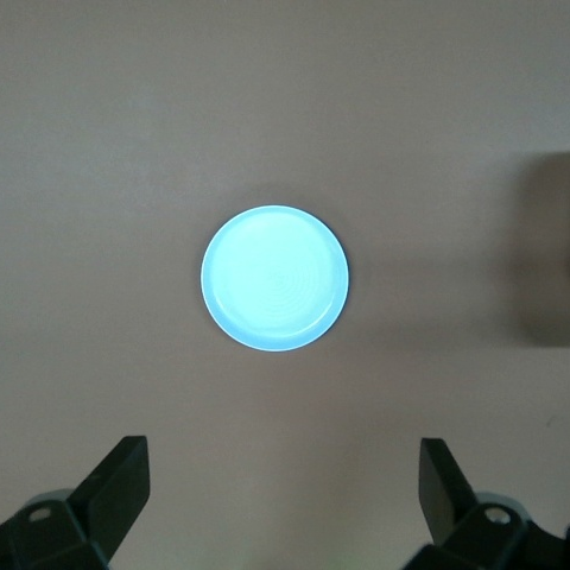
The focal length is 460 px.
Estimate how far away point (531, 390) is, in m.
0.636
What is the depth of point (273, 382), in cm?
62.4
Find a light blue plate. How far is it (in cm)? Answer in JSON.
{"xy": [276, 266], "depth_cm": 59.3}
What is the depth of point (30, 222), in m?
0.579
